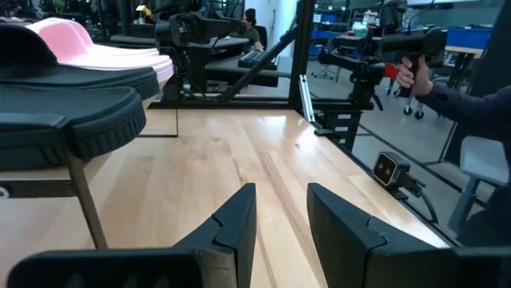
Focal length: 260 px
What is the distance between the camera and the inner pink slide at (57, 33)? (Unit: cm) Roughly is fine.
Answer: ~31 centimetres
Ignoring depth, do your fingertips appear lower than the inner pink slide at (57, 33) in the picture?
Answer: Yes
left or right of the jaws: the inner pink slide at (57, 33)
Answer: Left
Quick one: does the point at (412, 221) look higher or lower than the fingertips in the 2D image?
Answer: Lower
